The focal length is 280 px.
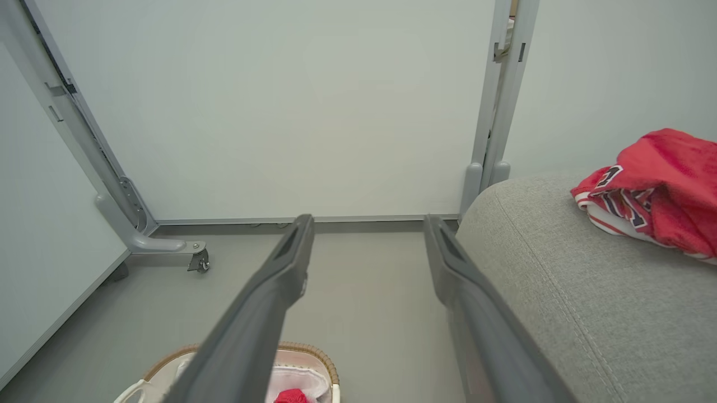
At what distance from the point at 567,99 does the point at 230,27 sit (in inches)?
28.98

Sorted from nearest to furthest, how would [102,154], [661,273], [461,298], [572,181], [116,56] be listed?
[461,298], [661,273], [572,181], [116,56], [102,154]

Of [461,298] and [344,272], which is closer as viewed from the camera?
[461,298]

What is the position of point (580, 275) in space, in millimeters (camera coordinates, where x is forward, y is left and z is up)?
(259, -214, -72)

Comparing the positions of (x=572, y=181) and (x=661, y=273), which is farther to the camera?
(x=572, y=181)

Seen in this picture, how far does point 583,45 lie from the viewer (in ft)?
1.75

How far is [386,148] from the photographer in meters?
0.68

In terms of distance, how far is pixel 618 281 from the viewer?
239mm

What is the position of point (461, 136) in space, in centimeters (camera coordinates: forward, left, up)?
(65.3, -24.5, 15.1)

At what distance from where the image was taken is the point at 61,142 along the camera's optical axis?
57.0 centimetres

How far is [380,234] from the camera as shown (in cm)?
83.5

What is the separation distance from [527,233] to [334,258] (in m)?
0.53

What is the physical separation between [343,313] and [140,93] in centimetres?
70.5

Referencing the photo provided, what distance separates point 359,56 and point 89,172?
690 mm

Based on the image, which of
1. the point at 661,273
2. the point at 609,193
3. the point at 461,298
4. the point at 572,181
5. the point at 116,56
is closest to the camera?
the point at 461,298

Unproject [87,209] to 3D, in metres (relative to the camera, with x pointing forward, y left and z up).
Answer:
(0.628, 0.643, -0.021)

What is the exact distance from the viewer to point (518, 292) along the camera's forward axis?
0.29m

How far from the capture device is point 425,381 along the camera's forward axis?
49.1 centimetres

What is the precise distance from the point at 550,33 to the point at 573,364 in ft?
1.96

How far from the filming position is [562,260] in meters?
0.28

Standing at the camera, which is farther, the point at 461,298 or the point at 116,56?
the point at 116,56

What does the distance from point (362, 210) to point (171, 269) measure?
22.73 inches

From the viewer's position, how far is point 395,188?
73.9 cm
